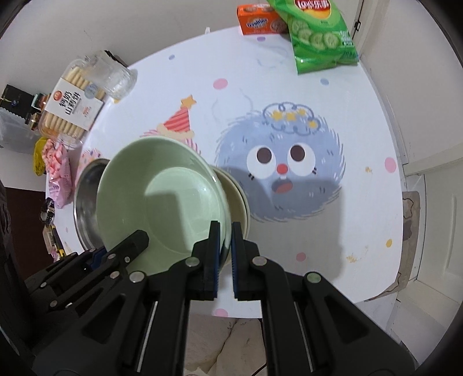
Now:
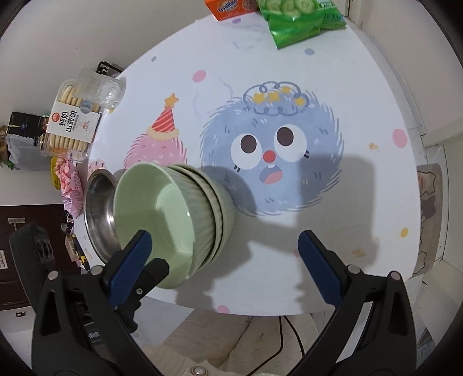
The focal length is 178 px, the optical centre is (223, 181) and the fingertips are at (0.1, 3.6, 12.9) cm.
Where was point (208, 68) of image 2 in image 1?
[230, 78]
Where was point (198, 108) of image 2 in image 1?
[216, 114]
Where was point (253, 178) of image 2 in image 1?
[265, 187]
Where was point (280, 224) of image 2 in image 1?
[286, 230]
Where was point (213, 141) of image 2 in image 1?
[230, 148]
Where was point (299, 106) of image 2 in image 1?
[311, 129]
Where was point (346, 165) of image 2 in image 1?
[345, 183]
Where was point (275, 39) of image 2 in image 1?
[297, 64]
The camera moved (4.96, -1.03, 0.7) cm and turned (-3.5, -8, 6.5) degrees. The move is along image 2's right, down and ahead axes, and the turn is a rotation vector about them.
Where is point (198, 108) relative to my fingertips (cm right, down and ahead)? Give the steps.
In image 1: (216, 114)
Lens distortion: small
Corrected for the turn = (216, 114) rotated by (3.5, 8, -6.5) degrees = (233, 101)
Parallax in x = 233 - 198 = 35 px
Pixels from centre = 233 - 223 = 10 px
Depth = (focal length * move right - pixels from centre * move ahead) / parallax = (178 * 4.96 - 10 * 0.7) / 35 = (882.88 - 7) / 35 = 875.88 / 35 = 25.0 cm
Right of the camera ~ -3.8 cm
Down from the camera ~ -11.0 cm
From the fingertips = (right, down, depth) - fingertips = (-3.8, -11.0, 25.0) - (0.1, 3.6, 12.9) = (-3.9, -14.6, 12.1) cm
If I closed now, would that point be between the fingertips? no
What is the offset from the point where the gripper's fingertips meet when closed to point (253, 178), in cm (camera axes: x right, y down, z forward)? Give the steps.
In image 1: (265, 187)
Lens distortion: small
Corrected for the turn = (265, 187) rotated by (3.5, 8, -6.5) degrees = (292, 170)
Parallax in x = 292 - 253 = 39 px
Pixels from centre = 292 - 223 = 69 px
Depth = (focal length * move right - pixels from centre * move ahead) / parallax = (178 * 4.96 - 69 * 0.7) / 39 = (882.88 - 48.3) / 39 = 834.58 / 39 = 21.4 cm
Right of the camera = (x - centre x) * depth / focal length = (253 - 223) * 21.4 / 178 = 3.6 cm
Down from the camera = (y - centre y) * depth / focal length = (178 - 181) * 21.4 / 178 = -0.4 cm
From the fingertips = (right, down, depth) - fingertips = (3.6, -0.4, 21.4) - (0.1, 3.6, 12.9) = (3.5, -4.0, 8.5) cm
If I closed now, would that point be between the fingertips? no
